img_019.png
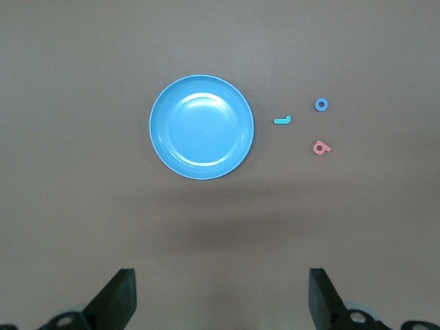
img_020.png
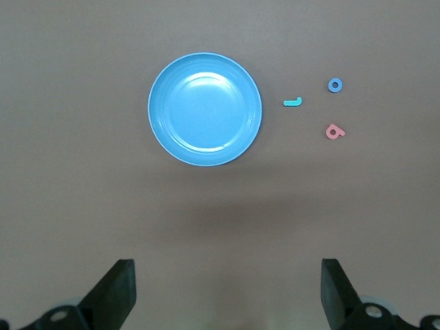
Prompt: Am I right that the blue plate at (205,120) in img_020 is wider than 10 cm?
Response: yep

